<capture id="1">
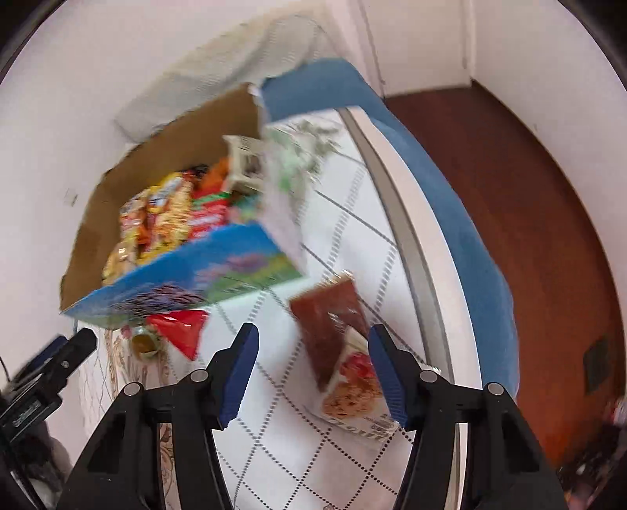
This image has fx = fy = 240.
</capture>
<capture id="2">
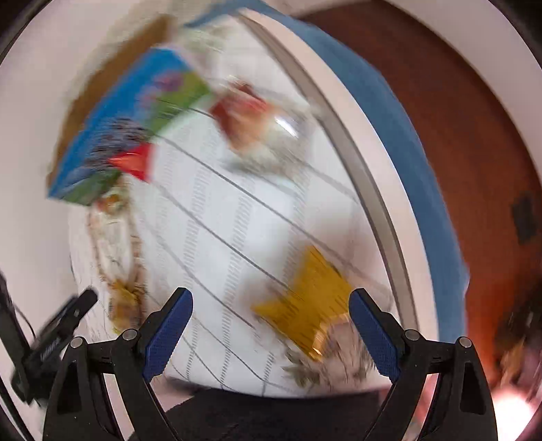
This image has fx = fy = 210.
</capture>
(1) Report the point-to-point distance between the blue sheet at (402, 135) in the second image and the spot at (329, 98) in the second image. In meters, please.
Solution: 0.090 meters.
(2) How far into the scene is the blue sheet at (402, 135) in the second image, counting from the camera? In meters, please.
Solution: 0.187 meters.
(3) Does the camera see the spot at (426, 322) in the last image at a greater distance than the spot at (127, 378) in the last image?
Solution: Yes.
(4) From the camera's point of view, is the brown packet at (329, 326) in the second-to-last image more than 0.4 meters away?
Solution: No.
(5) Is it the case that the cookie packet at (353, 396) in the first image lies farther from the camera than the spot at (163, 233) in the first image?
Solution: No.
